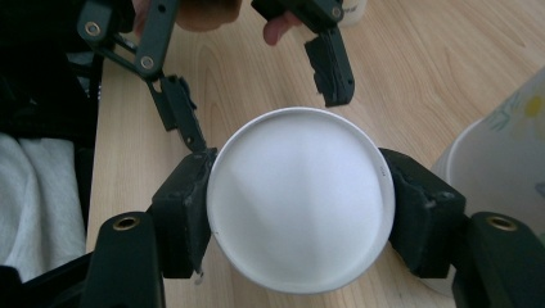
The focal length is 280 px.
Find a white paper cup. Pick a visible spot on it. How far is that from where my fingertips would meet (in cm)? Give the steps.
Where the fingertips would meet: at (294, 170), depth ≈ 11.2 cm
White paper cup: at (300, 198), depth ≈ 8.1 cm
Forward = object depth - fingertip depth = 8.1 - 11.2 = -3.1 cm
Right of the fingertips ≈ -0.1 cm
Down from the fingertips ≈ 0.6 cm
Distance = sqrt(forward^2 + right^2 + down^2) = sqrt((-3.1)^2 + (-0.1)^2 + 0.6^2) = 3.2 cm
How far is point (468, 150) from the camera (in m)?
0.10
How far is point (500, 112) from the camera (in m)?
0.09
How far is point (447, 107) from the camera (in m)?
0.23
